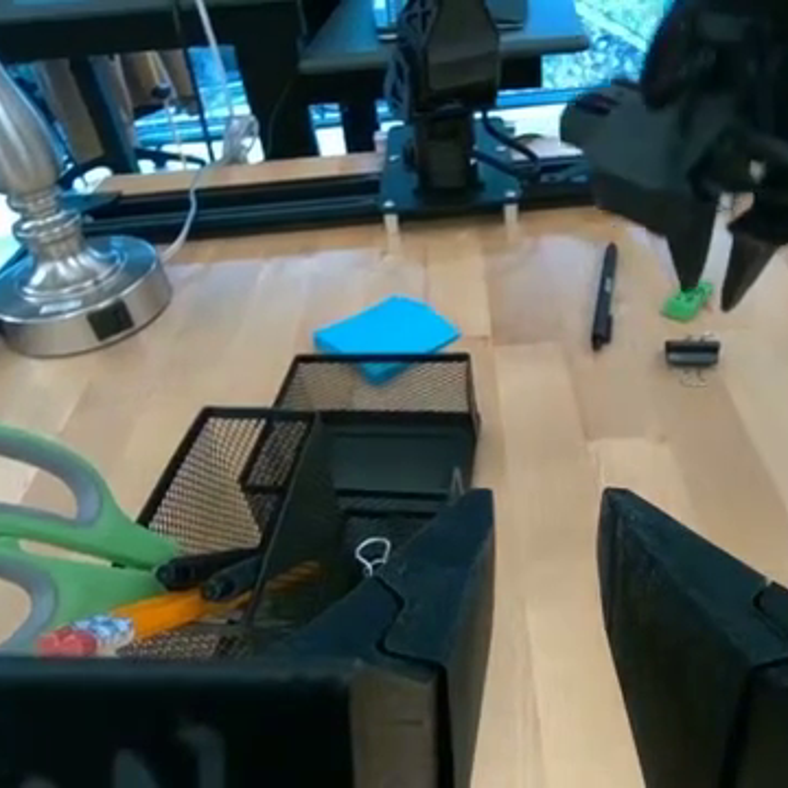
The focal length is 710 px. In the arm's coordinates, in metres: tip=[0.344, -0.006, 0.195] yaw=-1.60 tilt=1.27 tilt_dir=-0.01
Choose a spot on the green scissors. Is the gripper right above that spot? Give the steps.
Green scissors: at (73, 589)
Where the gripper would land: below the image
Error right in the image ≈ -0.135 m
Error up in the image ≈ 0.055 m
Image right, in the arm's axes = (cos(yaw), sin(yaw)) = (cos(-1.60), sin(-1.60)) = (-0.029, -1.000)
Image up, in the arm's axes = (-sin(yaw), cos(yaw)) = (1.000, -0.029)
Move = error right × image right + error up × image up = -0.135 × (-0.029, -1.000) + 0.055 × (1.000, -0.029) = (0.059, 0.133) m
New position = tip + move = (0.344, -0.006) + (0.059, 0.133) = (0.403, 0.127) m
Length of the move = √(0.059² + 0.133²) = 0.145 m
Lined up (within 0.02 m)? 0.145 ≥ 0.02, so no
